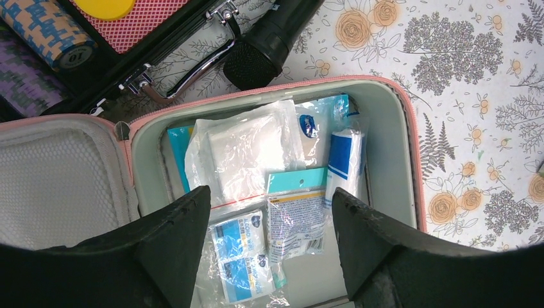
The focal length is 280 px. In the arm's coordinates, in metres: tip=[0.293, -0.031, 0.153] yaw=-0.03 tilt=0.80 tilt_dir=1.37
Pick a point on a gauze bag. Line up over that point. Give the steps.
Gauze bag: pixel (250, 147)
Spot straight below the gripper: (251, 168)
Error right in the picture ≈ -0.002 m
Error up in the picture ≈ 0.018 m
Picture right, in the arm's axes = (cos(yaw), sin(yaw)) = (cos(-0.03), sin(-0.03)) = (1.000, -0.030)
Picture up, in the arm's axes = (-sin(yaw), cos(yaw)) = (0.030, 1.000)
Move = error right × picture right + error up × picture up = -0.002 × (1.000, -0.030) + 0.018 × (0.030, 1.000) = (-0.001, 0.018) m
Goal = tip + move = (0.293, -0.031) + (-0.001, 0.018) = (0.292, -0.013) m
Length of the move = √((-0.001)² + 0.018²) = 0.018 m
Already lined up (within 0.02 m)? 0.018 < 0.02, so yes
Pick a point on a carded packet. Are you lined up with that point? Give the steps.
Carded packet: pixel (297, 212)
Spot straight below the gripper: (251, 168)
Error right in the picture ≈ 0.045 m
Error up in the picture ≈ -0.046 m
Picture right, in the arm's axes = (cos(yaw), sin(yaw)) = (cos(-0.03), sin(-0.03)) = (1.000, -0.030)
Picture up, in the arm's axes = (-sin(yaw), cos(yaw)) = (0.030, 1.000)
Move = error right × picture right + error up × picture up = 0.045 × (1.000, -0.030) + (-0.046) × (0.030, 1.000) = (0.044, -0.047) m
Goal = tip + move = (0.293, -0.031) + (0.044, -0.047) = (0.337, -0.078) m
Length of the move = √(0.044² + (-0.047)²) = 0.064 m
Lined up (within 0.02 m)? 0.064 ≥ 0.02, so no
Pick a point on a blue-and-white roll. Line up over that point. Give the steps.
Blue-and-white roll: pixel (345, 161)
Spot straight below the gripper: (251, 168)
Error right in the picture ≈ 0.089 m
Error up in the picture ≈ 0.006 m
Picture right, in the arm's axes = (cos(yaw), sin(yaw)) = (cos(-0.03), sin(-0.03)) = (1.000, -0.030)
Picture up, in the arm's axes = (-sin(yaw), cos(yaw)) = (0.030, 1.000)
Move = error right × picture right + error up × picture up = 0.089 × (1.000, -0.030) + 0.006 × (0.030, 1.000) = (0.089, 0.003) m
Goal = tip + move = (0.293, -0.031) + (0.089, 0.003) = (0.382, -0.028) m
Length of the move = √(0.089² + 0.003²) = 0.089 m
Already lined up (within 0.02 m)? 0.089 ≥ 0.02, so no
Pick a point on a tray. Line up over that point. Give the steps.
Tray: pixel (308, 279)
Spot straight below the gripper: (251, 168)
Error right in the picture ≈ 0.068 m
Error up in the picture ≈ -0.133 m
Picture right, in the arm's axes = (cos(yaw), sin(yaw)) = (cos(-0.03), sin(-0.03)) = (1.000, -0.030)
Picture up, in the arm's axes = (-sin(yaw), cos(yaw)) = (0.030, 1.000)
Move = error right × picture right + error up × picture up = 0.068 × (1.000, -0.030) + (-0.133) × (0.030, 1.000) = (0.064, -0.135) m
Goal = tip + move = (0.293, -0.031) + (0.064, -0.135) = (0.357, -0.166) m
Length of the move = √(0.064² + (-0.135)²) = 0.149 m
Already lined up (within 0.02 m)? 0.149 ≥ 0.02, so no
